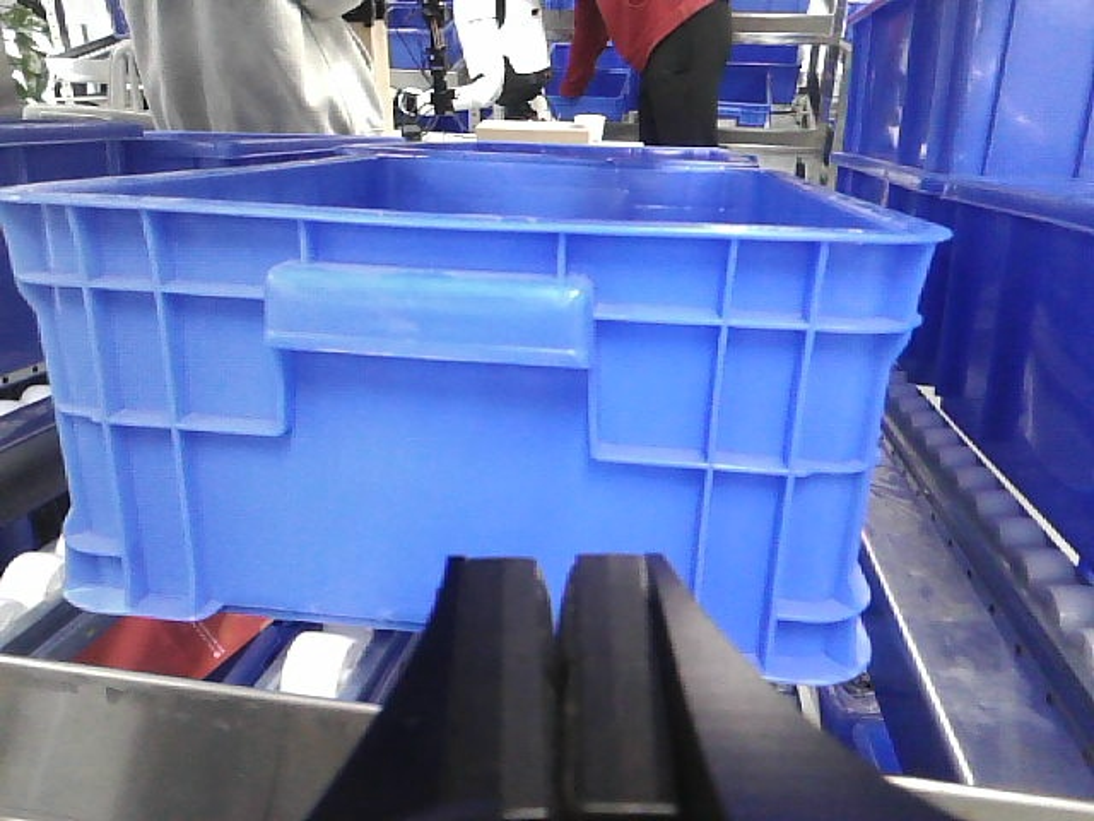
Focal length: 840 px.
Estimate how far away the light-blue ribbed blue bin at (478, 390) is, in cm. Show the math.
Real span ≈ 28.6 cm
Opposite edges: (45, 346), (880, 431)
Span in pixels = sqrt((880 - 45)^2 + (431 - 346)^2) = 839 px
Distance from the camera = focal length * real span / span in pixels = 840 * 28.6 / 839 = 28.6 cm
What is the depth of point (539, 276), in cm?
25.7
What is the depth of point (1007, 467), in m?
0.496
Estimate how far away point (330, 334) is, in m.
0.261
